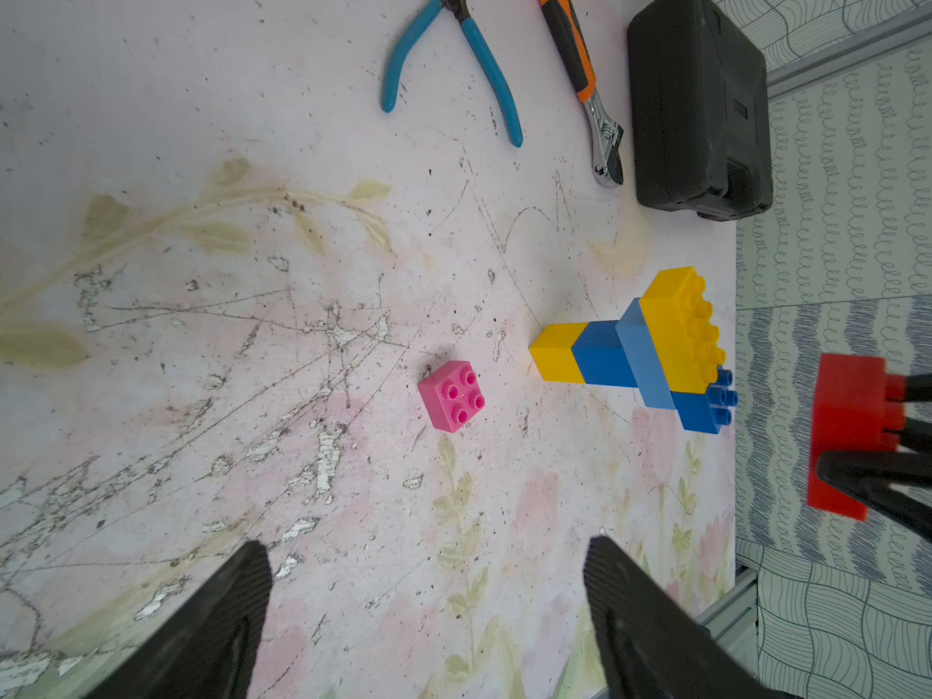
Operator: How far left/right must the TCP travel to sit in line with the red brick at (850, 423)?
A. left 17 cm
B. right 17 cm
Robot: B.
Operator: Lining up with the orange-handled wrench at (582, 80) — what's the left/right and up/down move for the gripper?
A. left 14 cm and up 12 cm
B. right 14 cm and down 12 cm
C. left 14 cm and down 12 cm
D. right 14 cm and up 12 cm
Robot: D.
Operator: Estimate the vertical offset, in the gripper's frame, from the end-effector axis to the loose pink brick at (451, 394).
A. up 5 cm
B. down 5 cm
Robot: B.
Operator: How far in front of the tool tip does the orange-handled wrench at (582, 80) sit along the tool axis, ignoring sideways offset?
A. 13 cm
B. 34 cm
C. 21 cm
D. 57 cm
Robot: B.
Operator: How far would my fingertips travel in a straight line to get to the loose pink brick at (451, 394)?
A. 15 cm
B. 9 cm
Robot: A.
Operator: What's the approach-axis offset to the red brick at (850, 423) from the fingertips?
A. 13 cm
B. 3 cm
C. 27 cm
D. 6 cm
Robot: D.
